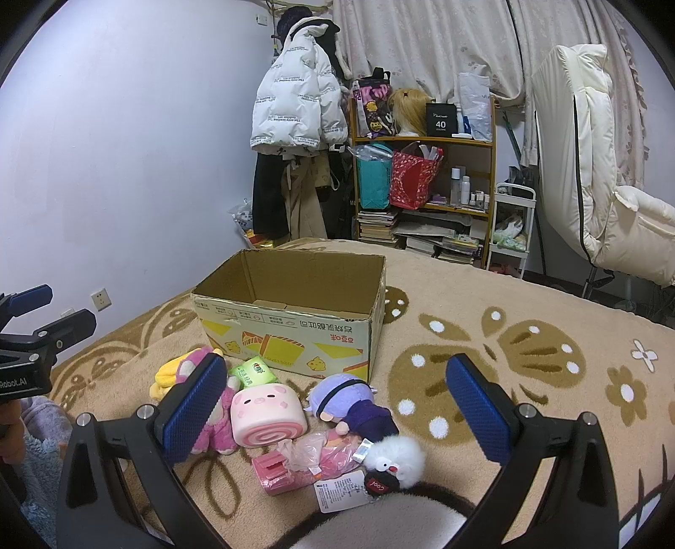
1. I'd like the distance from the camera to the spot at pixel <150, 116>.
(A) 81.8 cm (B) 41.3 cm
A
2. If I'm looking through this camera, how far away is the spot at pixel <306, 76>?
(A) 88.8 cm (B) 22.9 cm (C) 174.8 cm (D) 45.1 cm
A
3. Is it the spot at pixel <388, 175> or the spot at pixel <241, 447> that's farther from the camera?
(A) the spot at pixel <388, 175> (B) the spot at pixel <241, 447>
A
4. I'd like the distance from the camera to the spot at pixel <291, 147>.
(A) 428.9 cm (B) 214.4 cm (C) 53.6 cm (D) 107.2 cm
D
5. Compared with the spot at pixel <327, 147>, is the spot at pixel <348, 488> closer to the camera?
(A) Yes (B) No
A
